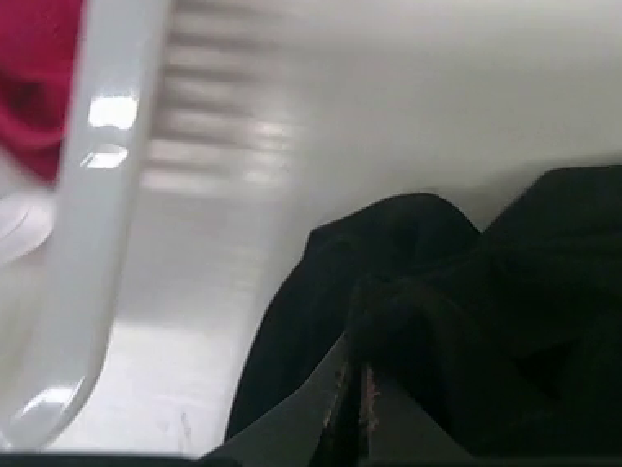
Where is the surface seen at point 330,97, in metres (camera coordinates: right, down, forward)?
(0.007, -0.047, 0.224)

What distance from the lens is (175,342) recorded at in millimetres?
241

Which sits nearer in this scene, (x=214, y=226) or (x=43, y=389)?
(x=43, y=389)

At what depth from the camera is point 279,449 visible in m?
0.082

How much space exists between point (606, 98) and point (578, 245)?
0.177ft

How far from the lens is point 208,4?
0.723ft

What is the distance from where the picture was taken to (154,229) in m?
0.234

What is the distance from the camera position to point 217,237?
0.767ft

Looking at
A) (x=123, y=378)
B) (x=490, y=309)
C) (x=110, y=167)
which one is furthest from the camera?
(x=123, y=378)

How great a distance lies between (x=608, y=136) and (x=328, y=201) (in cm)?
10.4

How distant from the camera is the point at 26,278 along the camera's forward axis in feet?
0.778

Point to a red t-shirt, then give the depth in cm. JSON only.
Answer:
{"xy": [12, 53], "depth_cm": 17.7}

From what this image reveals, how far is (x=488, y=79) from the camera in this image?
22.2 centimetres

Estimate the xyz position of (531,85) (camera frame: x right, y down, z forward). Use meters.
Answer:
(0.078, -0.052, 0.221)

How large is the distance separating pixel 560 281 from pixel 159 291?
144mm

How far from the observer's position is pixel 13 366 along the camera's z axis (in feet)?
0.796

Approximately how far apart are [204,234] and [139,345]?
0.048 metres

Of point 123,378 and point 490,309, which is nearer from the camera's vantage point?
point 490,309
